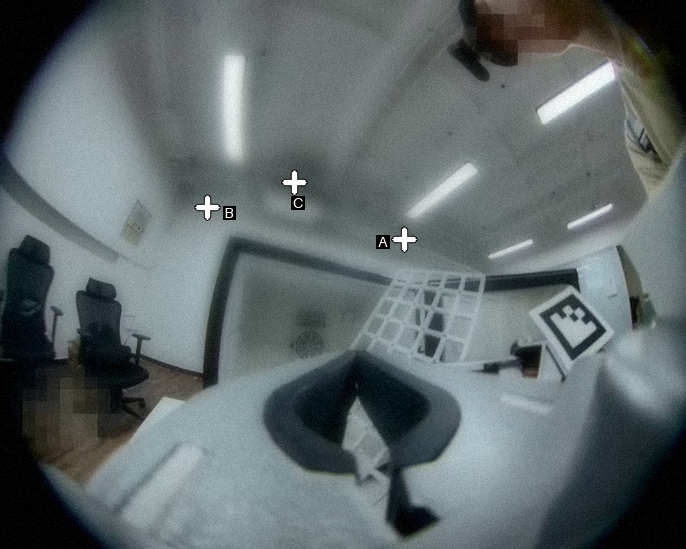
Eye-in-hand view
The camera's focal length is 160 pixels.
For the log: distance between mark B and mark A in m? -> 4.10
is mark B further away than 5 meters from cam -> nope
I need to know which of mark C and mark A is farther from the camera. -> mark A
